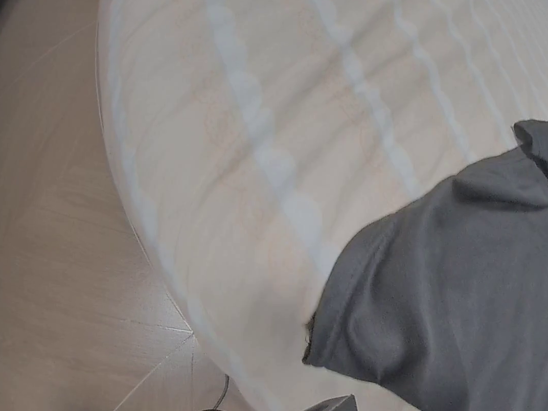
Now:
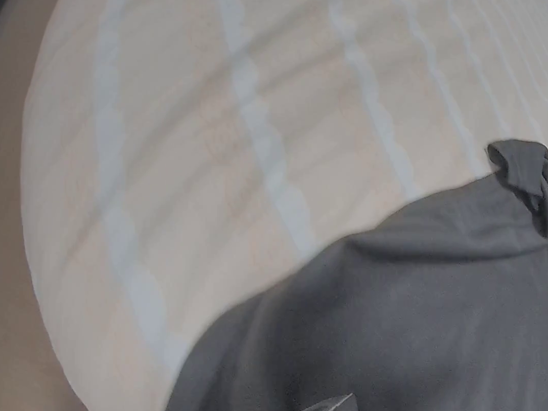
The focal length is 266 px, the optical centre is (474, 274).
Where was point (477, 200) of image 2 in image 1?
[511, 165]
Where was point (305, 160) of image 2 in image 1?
[405, 129]
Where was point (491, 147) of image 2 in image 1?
[517, 126]
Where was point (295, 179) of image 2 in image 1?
[401, 141]
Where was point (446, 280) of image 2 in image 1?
[498, 222]
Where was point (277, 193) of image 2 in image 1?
[391, 150]
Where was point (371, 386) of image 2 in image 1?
[459, 291]
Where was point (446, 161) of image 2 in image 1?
[488, 136]
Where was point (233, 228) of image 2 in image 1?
[365, 171]
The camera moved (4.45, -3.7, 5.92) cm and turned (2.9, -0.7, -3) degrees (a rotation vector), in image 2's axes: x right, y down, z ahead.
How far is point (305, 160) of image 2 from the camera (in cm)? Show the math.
Match in image 1: (405, 129)
Lens distortion: too large to triangulate
Depth ≈ 11.5 cm
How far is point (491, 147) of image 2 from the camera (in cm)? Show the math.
Match in image 1: (517, 126)
Lens distortion: too large to triangulate
Depth ≈ 22.0 cm
